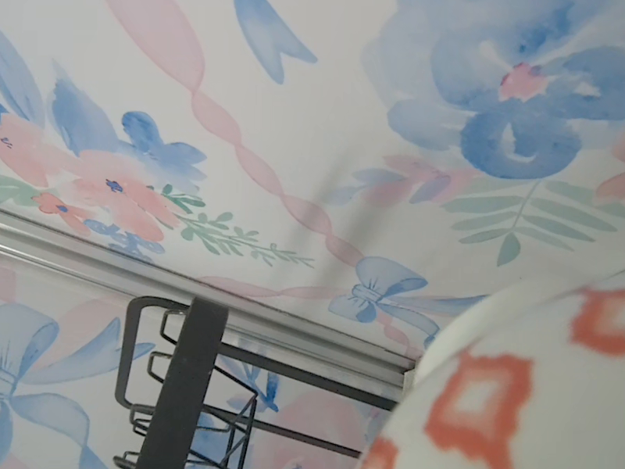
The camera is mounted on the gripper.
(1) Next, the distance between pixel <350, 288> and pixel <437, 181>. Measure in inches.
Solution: Roughly 7.2 inches.
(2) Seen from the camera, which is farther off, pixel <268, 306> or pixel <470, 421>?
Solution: Probably pixel <268, 306>.
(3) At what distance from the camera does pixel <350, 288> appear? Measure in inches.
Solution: That's 19.3 inches.
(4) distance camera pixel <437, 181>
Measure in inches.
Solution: Depth: 13.1 inches.
